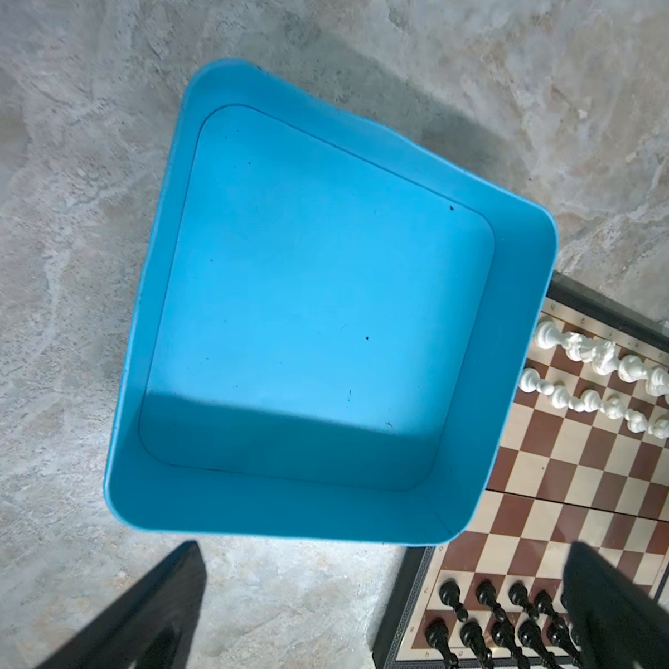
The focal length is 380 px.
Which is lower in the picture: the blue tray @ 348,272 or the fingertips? the fingertips
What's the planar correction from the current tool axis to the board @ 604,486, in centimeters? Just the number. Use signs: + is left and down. (-18.7, 15.2)
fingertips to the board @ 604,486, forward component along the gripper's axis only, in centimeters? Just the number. 16.7
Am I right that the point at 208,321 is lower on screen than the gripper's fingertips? nope
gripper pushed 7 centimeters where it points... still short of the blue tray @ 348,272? yep
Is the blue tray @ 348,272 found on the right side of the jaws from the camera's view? nope
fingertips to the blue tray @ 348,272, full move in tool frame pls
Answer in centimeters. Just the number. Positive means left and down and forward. (1.8, -2.3, 15.5)
